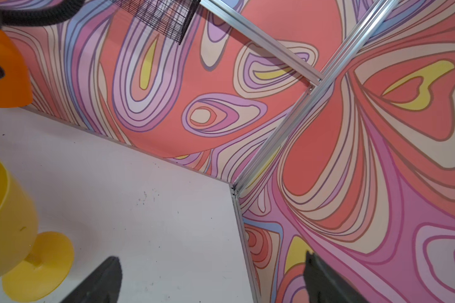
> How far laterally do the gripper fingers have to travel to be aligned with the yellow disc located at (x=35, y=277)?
20.9 centimeters left
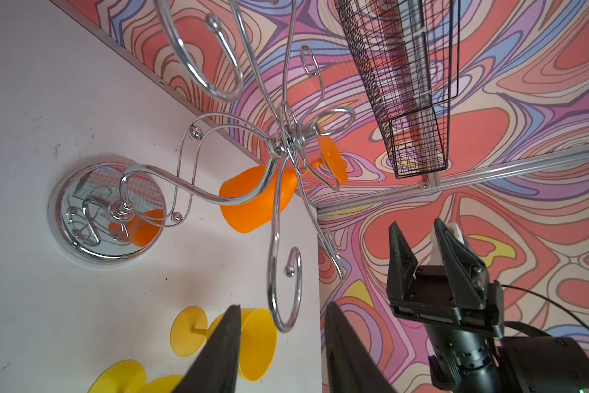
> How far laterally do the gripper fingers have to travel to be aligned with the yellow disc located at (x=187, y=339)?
16.3 centimeters left
